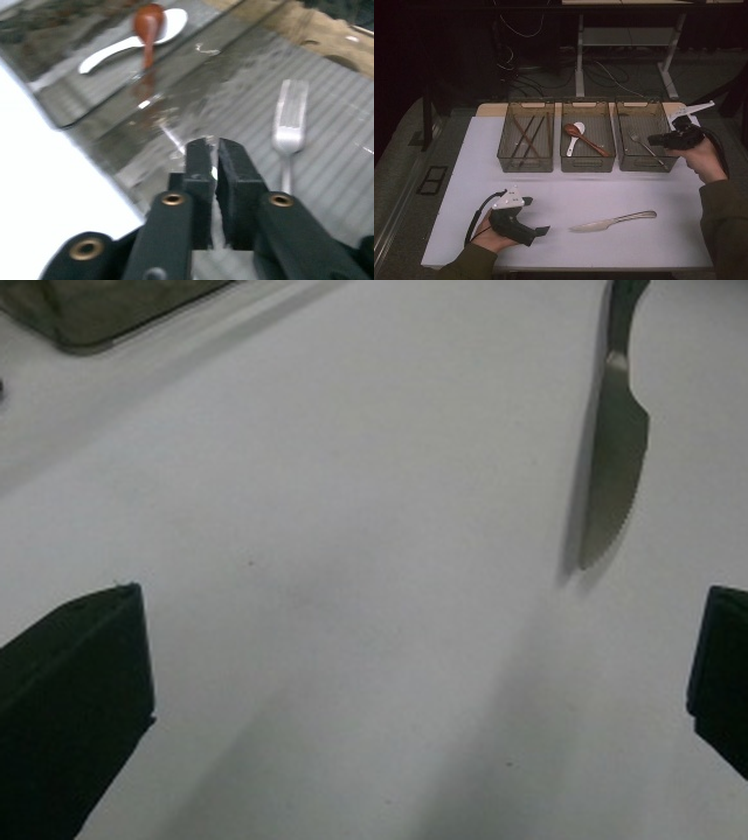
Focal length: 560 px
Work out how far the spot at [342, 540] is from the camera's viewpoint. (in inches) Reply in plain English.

6.3 in.

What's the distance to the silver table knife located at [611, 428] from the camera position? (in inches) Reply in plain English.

The depth is 8.3 in.

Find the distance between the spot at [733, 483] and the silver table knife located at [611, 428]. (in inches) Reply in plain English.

I get 1.9 in.

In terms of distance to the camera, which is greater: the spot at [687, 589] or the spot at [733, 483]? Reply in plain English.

The spot at [733, 483], it's more distant.

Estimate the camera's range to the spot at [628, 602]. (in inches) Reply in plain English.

The depth is 6.4 in.

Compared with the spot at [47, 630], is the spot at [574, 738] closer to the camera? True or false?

False.

